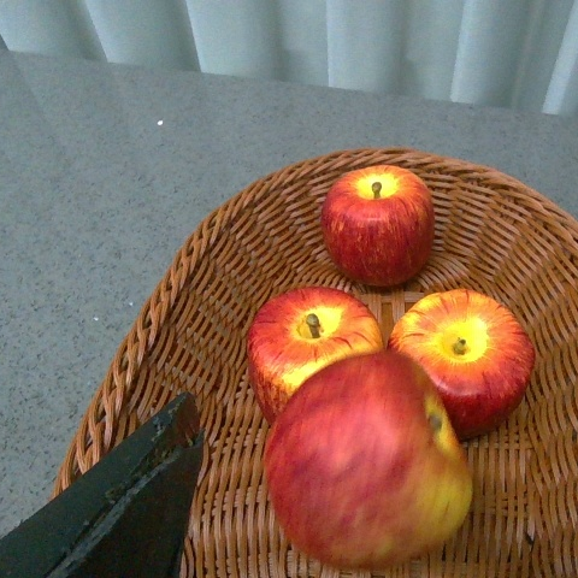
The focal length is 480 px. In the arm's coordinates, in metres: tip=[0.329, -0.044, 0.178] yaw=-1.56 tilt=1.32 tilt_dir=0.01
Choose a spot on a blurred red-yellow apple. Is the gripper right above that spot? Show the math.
Blurred red-yellow apple: pixel (365, 463)
Going straight down, the gripper lands at: (376, 489)
Error right in the picture ≈ -0.003 m
Error up in the picture ≈ 0.006 m
Picture right, in the arm's axes = (cos(yaw), sin(yaw)) = (cos(-1.56), sin(-1.56)) = (0.011, -1.000)
Picture up, in the arm's axes = (-sin(yaw), cos(yaw)) = (1.000, 0.011)
Move = error right × picture right + error up × picture up = -0.003 × (0.011, -1.000) + 0.006 × (1.000, 0.011) = (0.006, 0.003) m
Goal = tip + move = (0.329, -0.044) + (0.006, 0.003) = (0.335, -0.041) m
Length of the move = √(0.006² + 0.003²) = 0.007 m
Lined up (within 0.02 m)? 0.007 < 0.02, so yes
